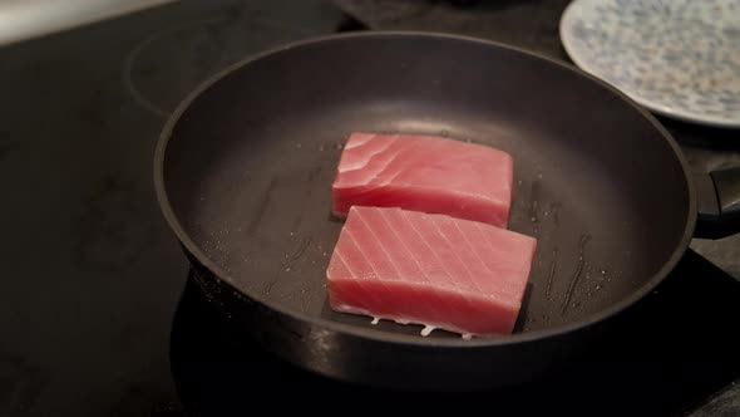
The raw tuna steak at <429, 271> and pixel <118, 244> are 20.3 cm apart.
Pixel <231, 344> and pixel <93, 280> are 10.5 cm apart.
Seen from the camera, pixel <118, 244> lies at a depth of 62.4 cm.
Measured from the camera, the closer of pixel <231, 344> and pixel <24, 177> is pixel <231, 344>.
